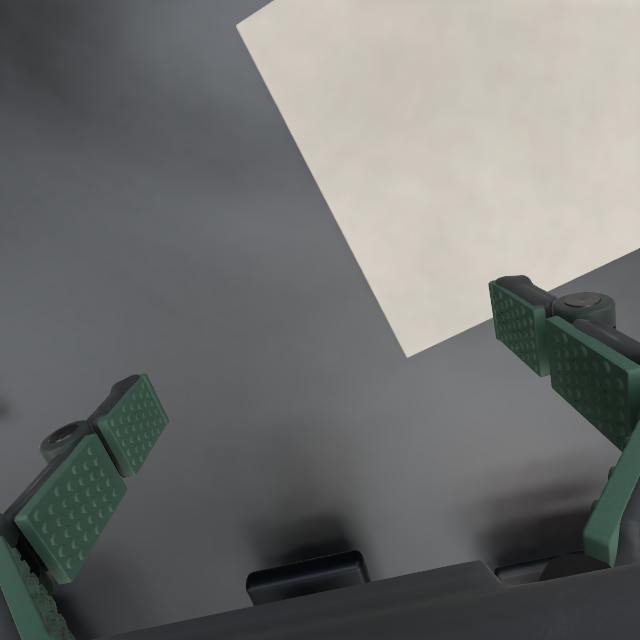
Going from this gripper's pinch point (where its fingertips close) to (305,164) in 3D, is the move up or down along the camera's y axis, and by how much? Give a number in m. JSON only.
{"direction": "up", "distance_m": 0.130}

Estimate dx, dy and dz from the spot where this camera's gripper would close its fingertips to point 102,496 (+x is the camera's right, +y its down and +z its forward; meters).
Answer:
(-0.067, 0.040, -0.040)

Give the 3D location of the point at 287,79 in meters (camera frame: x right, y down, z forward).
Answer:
(-0.023, -0.167, 0.293)

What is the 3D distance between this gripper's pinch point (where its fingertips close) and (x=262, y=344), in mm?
203

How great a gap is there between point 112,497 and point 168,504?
33.4 centimetres

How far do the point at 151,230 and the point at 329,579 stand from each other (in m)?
0.35

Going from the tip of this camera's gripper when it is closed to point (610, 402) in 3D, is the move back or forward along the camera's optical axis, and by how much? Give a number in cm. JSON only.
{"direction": "back", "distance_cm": 7.0}

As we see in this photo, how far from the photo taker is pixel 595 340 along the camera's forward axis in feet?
0.34

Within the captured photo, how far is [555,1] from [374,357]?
11.07 inches

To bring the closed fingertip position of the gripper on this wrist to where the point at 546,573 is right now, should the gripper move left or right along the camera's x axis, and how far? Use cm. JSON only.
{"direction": "right", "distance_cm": 2.6}

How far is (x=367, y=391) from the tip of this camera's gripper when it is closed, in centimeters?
22.4

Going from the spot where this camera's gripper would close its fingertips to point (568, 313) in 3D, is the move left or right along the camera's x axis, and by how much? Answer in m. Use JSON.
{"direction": "right", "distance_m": 0.071}

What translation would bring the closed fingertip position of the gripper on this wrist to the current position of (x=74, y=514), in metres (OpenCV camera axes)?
(-0.068, 0.040, -0.053)

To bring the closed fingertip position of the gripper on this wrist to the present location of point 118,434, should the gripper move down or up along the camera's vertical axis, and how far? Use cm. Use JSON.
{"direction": "down", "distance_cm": 2.5}

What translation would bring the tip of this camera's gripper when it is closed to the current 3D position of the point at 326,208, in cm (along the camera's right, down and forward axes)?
(0.5, -10.0, 15.7)

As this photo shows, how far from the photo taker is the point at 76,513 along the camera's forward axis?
4.63 inches

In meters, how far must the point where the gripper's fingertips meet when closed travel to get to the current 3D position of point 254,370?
0.22

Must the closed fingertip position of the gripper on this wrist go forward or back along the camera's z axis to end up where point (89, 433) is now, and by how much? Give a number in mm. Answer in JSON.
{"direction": "back", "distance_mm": 32}

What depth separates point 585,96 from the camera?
29.8 cm

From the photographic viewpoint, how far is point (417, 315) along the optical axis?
355mm
